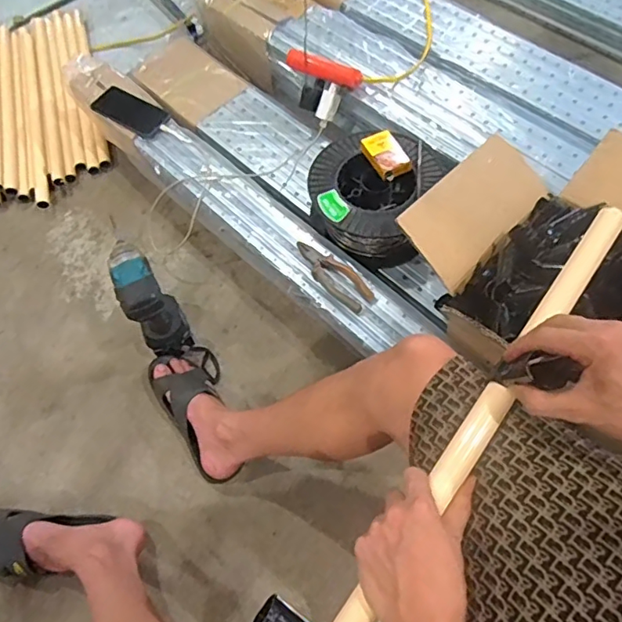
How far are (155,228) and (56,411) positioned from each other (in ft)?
1.389

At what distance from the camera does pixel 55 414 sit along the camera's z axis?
0.970 meters

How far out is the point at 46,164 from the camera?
3.993 ft

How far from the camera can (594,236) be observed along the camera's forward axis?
0.552 meters

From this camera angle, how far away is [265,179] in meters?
1.094

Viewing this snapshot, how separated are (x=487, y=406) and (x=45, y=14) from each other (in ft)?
5.216

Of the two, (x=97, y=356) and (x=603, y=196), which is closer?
(x=603, y=196)

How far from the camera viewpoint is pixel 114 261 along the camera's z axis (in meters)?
0.833

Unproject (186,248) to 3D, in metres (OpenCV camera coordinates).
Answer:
(-0.263, -0.132, 1.121)

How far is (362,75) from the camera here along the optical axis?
1.076 metres

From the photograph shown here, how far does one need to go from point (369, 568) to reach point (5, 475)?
0.781 m

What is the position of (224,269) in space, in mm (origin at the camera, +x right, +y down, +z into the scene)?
(-180, -87, 1100)

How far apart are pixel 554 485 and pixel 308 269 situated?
554 mm

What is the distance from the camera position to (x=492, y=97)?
115.4 cm

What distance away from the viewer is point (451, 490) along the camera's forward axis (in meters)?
0.452

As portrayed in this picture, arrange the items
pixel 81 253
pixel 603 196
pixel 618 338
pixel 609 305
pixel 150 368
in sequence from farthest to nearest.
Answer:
pixel 81 253
pixel 150 368
pixel 603 196
pixel 609 305
pixel 618 338

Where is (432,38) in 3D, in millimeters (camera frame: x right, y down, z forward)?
(289, -646, 1258)

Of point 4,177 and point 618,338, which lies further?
point 4,177

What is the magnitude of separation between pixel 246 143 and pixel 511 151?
549 millimetres

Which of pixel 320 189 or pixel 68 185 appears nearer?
pixel 320 189

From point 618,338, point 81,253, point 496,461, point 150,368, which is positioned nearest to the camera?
point 618,338

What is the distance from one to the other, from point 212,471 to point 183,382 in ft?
0.537

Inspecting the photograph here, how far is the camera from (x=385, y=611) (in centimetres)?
40.3
